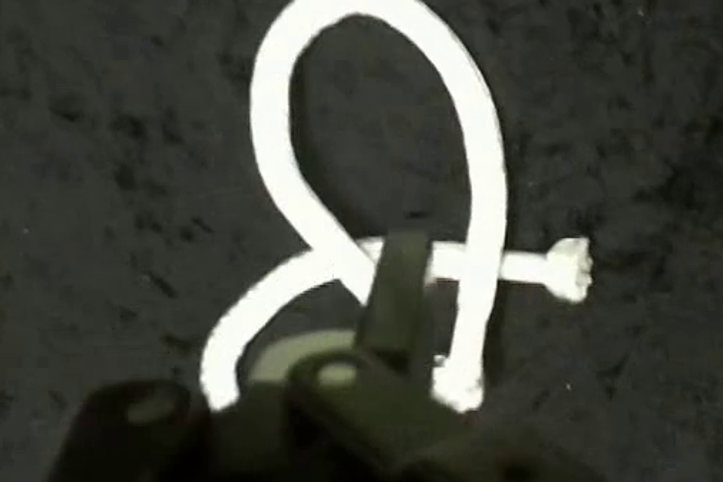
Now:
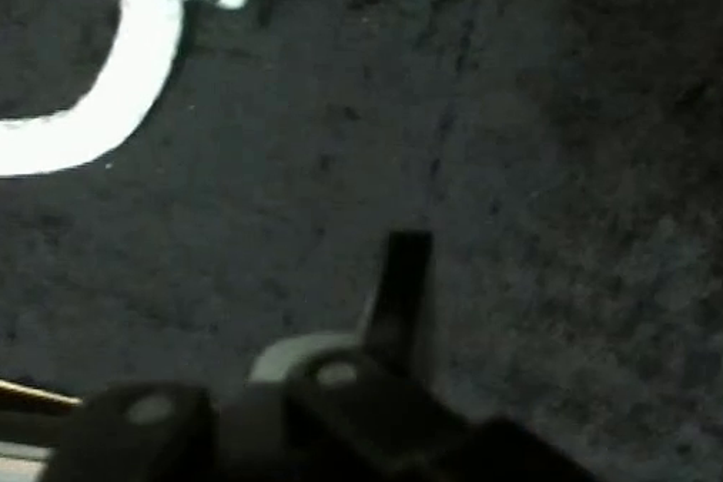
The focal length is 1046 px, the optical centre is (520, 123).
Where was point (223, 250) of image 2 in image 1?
out of view
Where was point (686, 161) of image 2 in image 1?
out of view
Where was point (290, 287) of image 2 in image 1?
out of view
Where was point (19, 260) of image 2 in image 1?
out of view
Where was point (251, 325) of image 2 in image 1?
out of view
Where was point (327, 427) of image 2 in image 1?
on the gripper
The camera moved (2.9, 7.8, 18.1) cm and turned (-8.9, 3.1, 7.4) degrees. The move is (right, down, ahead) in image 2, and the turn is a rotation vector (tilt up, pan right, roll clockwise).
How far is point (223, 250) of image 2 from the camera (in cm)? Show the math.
Match in image 1: out of view, so can't triangulate
Estimated depth ≈ 27.8 cm
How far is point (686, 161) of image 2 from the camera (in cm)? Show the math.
Match in image 1: out of view, so can't triangulate
Estimated depth ≈ 25.8 cm
